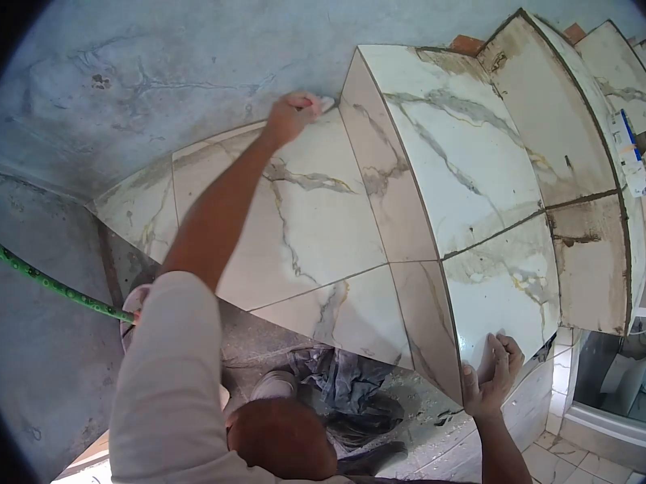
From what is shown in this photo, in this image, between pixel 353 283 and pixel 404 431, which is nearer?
pixel 353 283

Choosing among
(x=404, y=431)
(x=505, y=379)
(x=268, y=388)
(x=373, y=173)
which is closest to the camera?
(x=505, y=379)

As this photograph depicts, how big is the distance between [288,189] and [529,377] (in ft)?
3.76

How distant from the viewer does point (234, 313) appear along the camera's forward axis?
0.56m

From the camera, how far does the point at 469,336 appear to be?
293 millimetres

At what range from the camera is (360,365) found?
554mm

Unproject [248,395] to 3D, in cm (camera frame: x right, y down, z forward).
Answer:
(-20.6, 40.4, 54.7)

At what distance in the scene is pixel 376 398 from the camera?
563 millimetres

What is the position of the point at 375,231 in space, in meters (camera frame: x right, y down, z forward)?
(0.107, -0.021, 0.495)

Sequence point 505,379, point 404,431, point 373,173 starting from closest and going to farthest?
point 505,379, point 373,173, point 404,431

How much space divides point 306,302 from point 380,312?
15.0 cm

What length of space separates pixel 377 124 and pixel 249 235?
305 mm

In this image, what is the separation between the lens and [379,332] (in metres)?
0.48

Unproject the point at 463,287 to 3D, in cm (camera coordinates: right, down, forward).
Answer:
(19.2, 6.2, 29.9)

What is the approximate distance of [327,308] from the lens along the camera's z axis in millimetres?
471

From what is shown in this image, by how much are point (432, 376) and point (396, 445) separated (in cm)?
41.1

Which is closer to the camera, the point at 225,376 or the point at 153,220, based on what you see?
the point at 153,220

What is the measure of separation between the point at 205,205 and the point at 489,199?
0.41m

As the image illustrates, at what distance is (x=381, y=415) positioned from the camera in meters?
0.51

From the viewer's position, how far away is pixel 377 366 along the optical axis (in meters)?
0.56

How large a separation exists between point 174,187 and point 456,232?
53.6cm

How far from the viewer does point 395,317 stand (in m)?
0.48
